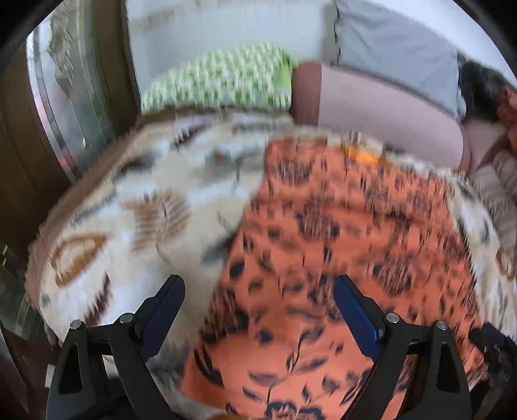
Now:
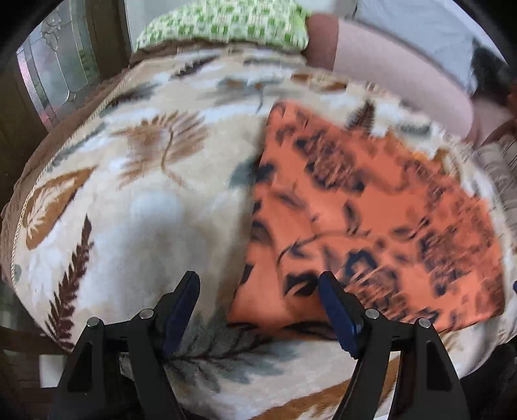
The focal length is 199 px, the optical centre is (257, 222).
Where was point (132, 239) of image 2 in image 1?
[138, 296]
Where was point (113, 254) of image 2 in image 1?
[125, 303]
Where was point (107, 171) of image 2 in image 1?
[119, 240]
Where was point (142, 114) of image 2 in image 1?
[145, 189]
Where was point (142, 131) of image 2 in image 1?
[145, 209]
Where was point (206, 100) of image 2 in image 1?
[195, 179]
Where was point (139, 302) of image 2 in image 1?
hidden
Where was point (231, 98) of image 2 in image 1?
[215, 176]
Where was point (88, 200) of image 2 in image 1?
[106, 261]
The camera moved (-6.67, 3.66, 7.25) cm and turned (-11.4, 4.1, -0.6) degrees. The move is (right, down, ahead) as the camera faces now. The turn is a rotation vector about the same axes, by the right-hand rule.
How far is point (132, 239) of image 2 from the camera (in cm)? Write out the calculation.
In image 1: (138, 296)
Lens distortion: too large to triangulate
Depth by eye ≈ 14.1 cm
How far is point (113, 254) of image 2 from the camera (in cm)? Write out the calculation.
In image 1: (125, 303)
Lens distortion: too large to triangulate
Depth by eye ≈ 13.5 cm
